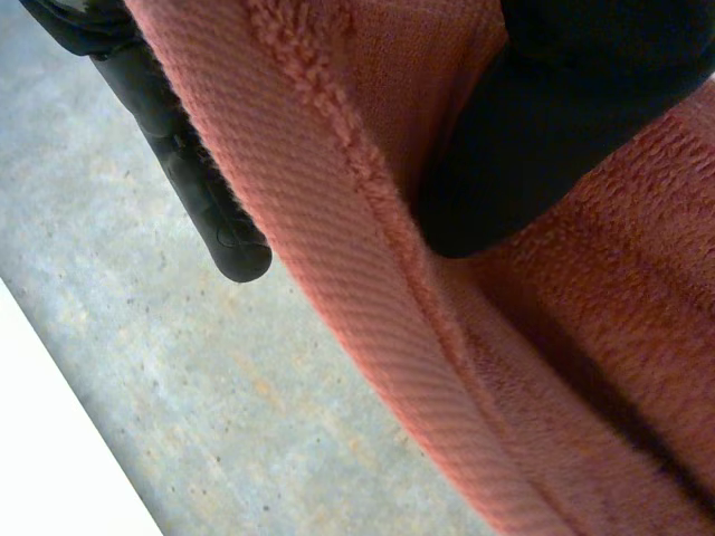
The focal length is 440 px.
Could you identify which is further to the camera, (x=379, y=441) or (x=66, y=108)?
(x=66, y=108)

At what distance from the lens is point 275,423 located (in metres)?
0.61

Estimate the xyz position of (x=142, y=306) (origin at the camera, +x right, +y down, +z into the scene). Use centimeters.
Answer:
(-34.6, 5.6, 69.9)

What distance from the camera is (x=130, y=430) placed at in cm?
63.7

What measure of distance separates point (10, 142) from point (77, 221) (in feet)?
0.87

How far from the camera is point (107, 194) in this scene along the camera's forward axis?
781 mm

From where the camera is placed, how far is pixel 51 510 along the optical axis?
22.65 inches

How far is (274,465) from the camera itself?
1.939 feet

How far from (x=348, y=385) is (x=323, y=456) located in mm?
97

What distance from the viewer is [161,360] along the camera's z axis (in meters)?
0.67

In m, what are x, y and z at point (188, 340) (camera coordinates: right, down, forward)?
(-0.260, 0.104, 0.669)

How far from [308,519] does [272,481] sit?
0.224ft

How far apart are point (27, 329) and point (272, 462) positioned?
1.544ft

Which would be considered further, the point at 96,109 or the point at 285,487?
the point at 96,109

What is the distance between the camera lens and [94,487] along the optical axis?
0.60 m

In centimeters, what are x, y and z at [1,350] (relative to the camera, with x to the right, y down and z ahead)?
(-55.6, 12.2, 67.7)

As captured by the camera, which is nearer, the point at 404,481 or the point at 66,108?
the point at 404,481

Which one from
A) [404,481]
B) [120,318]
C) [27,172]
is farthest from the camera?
[27,172]

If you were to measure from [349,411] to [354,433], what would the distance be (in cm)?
3.0

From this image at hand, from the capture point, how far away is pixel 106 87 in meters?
0.87

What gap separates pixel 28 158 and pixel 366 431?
2.690 feet

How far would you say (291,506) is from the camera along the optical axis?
1.873 ft

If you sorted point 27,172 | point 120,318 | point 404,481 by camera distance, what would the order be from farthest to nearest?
point 27,172 → point 120,318 → point 404,481
